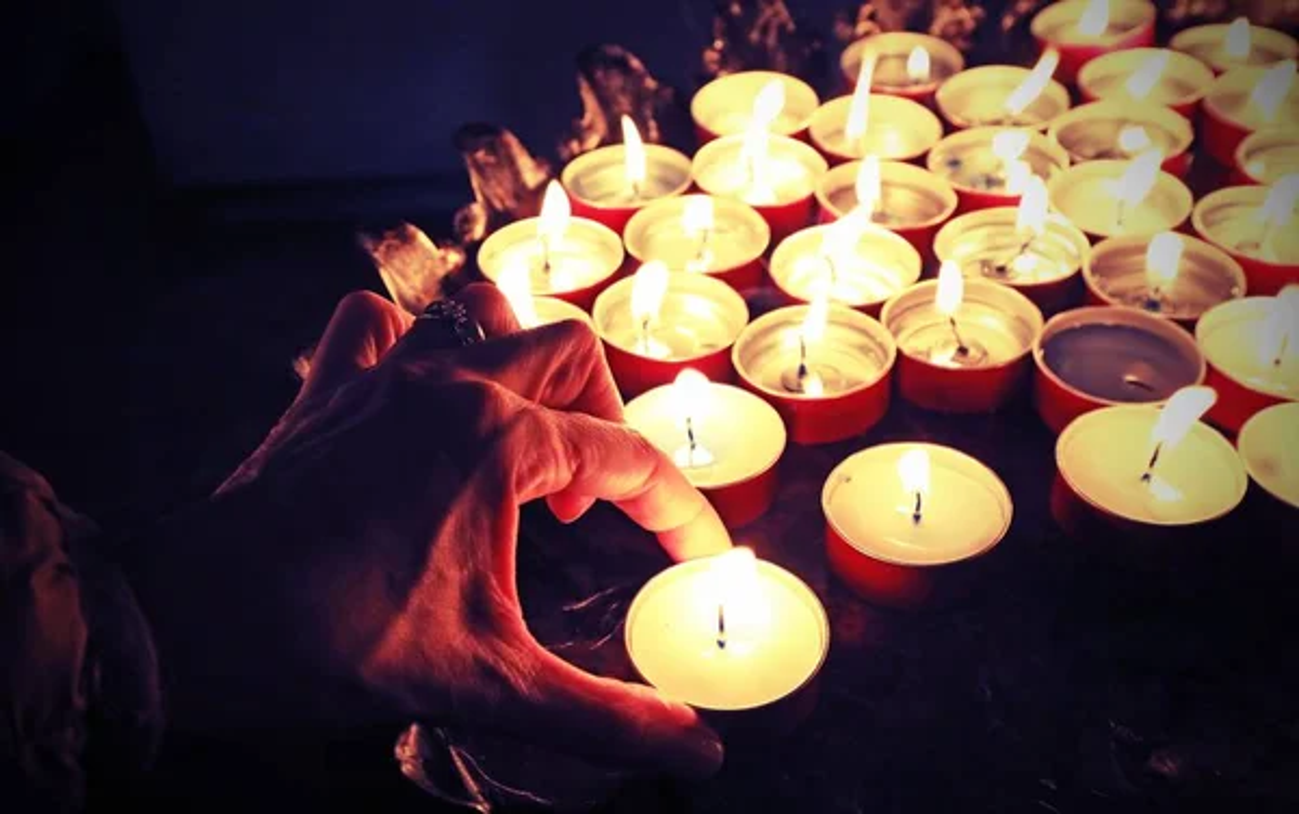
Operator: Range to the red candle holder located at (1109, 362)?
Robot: approx. 51.9 cm
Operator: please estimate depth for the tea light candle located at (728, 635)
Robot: approx. 46.2 cm
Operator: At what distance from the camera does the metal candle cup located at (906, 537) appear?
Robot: approx. 48.4 cm
